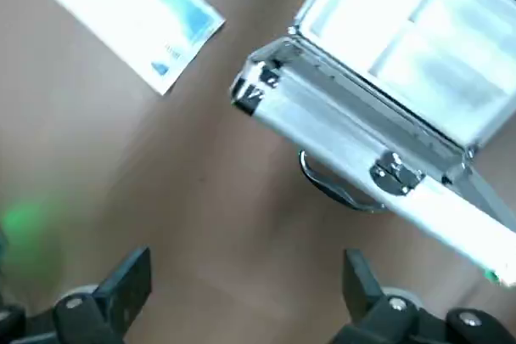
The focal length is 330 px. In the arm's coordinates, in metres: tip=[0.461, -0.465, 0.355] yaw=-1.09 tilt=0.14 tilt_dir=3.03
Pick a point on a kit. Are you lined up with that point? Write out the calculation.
Kit: at (375, 151)
Spot straight below the gripper: (283, 124)
Gap right in the image: about 0.073 m
Gap up in the image: about 0.030 m (as if seen from straight overhead; perspective puts the point's pixel below the landing spot)
Image right, in the arm's axes = (cos(yaw), sin(yaw)) = (cos(-1.09), sin(-1.09)) = (0.462, -0.887)
Image up, in the arm's axes = (-sin(yaw), cos(yaw)) = (0.887, 0.462)
Move = gap right * image right + gap up * image up = 0.073 * (0.462, -0.887) + 0.030 * (0.887, 0.462) = (0.060, -0.051) m
Target = tip + move = (0.461, -0.465) + (0.060, -0.051) = (0.521, -0.516) m
Length of the move = sqrt(0.060^2 + (-0.051)^2) = 0.079 m
Lined up (within 0.02 m)? 0.079 >= 0.02, so no
